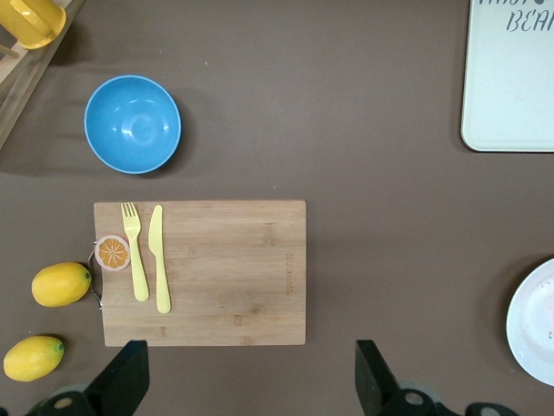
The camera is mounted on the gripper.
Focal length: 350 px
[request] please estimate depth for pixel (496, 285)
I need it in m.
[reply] About 0.582 m
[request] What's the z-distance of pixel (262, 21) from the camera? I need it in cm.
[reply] About 53.2 cm
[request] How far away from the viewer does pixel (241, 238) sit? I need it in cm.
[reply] About 55.2 cm
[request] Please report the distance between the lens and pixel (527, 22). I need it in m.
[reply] About 0.539 m
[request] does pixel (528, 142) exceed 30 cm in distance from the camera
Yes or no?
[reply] Yes
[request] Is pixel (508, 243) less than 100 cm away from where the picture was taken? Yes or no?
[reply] Yes
